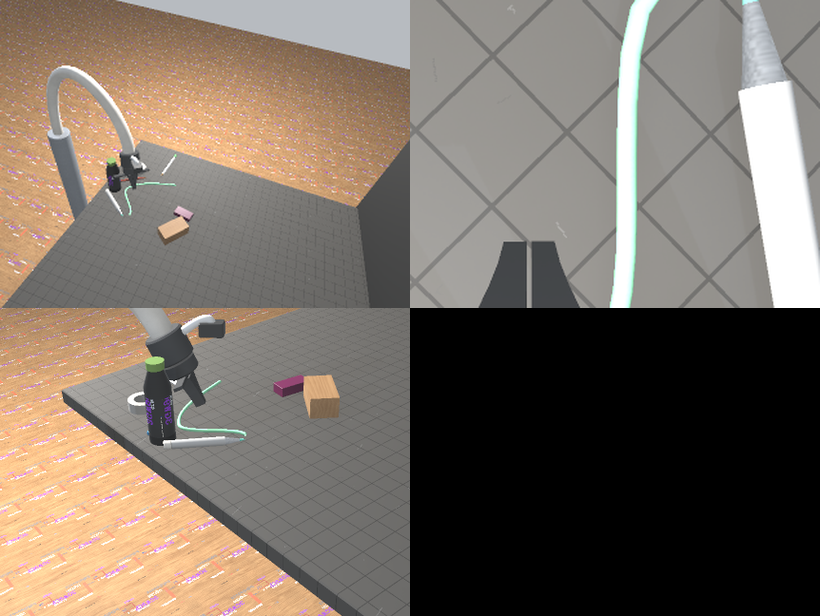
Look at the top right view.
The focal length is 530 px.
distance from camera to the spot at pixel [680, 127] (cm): 16.5
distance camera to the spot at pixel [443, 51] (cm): 15.0
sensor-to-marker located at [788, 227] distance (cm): 15.6
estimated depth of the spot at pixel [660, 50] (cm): 16.4
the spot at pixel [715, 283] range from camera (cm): 16.6
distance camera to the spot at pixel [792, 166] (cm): 15.6
